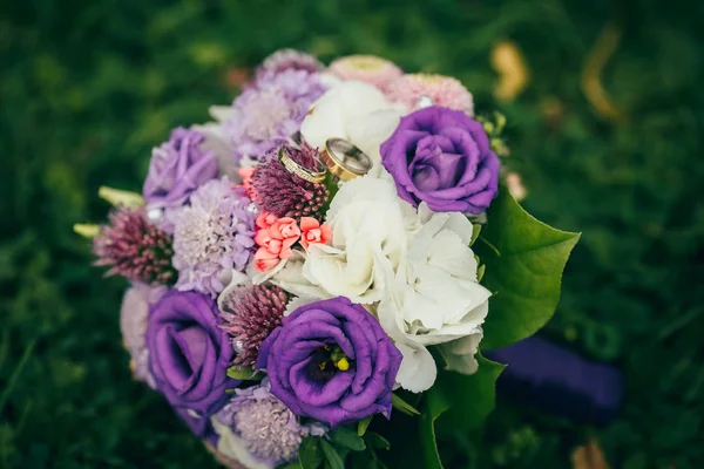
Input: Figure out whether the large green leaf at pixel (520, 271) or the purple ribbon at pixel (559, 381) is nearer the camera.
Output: The large green leaf
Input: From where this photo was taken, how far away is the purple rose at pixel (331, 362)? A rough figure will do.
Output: About 0.39 m
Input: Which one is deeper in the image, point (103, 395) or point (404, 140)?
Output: Point (103, 395)
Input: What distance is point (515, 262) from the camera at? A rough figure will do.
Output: About 0.43 m
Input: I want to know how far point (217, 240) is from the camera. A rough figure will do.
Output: About 0.41 m
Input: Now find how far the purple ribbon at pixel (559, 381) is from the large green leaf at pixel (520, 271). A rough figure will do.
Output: About 0.12 m
